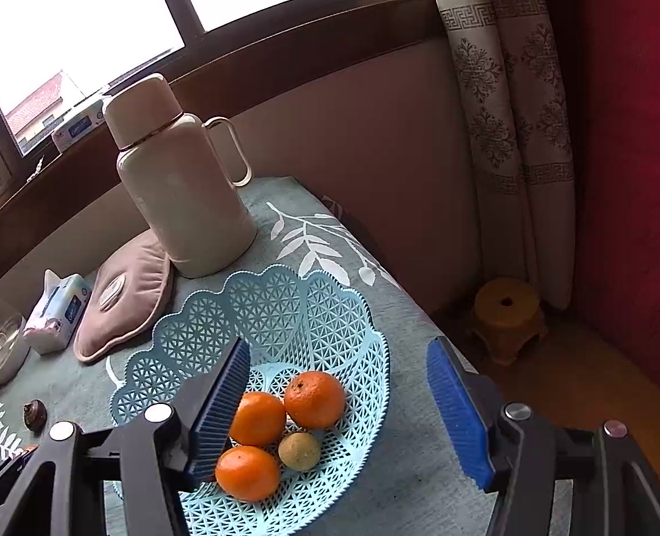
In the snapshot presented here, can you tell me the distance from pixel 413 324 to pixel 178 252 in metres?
0.296

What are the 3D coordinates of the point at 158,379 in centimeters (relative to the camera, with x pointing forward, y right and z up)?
(26.3, -14.5, -9.5)

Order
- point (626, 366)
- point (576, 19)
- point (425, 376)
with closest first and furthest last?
point (425, 376)
point (576, 19)
point (626, 366)

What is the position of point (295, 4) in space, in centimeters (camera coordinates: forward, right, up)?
(61.1, -7.8, 57.6)

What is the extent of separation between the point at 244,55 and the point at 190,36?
0.164 metres

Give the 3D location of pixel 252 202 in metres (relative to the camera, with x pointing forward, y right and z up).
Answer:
(0.518, -0.118, 0.099)

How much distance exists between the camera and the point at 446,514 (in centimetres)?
14.7

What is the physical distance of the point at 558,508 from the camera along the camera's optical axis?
0.400 feet

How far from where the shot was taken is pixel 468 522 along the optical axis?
138mm

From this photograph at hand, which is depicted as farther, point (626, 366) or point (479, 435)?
point (626, 366)

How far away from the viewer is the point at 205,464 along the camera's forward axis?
0.071 m

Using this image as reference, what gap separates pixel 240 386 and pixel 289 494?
4.94 inches

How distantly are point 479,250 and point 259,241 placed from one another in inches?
32.01

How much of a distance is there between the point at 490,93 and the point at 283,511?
30.63 inches

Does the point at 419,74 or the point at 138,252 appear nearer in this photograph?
the point at 138,252

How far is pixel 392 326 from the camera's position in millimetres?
272

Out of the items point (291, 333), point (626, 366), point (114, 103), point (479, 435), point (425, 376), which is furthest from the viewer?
point (626, 366)

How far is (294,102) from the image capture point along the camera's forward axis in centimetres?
62.4

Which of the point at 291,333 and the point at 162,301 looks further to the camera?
the point at 162,301

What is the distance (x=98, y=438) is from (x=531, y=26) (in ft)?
2.807

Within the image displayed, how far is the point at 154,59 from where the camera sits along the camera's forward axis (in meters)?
0.593

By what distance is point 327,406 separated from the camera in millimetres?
204

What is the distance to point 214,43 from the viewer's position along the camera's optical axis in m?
0.595
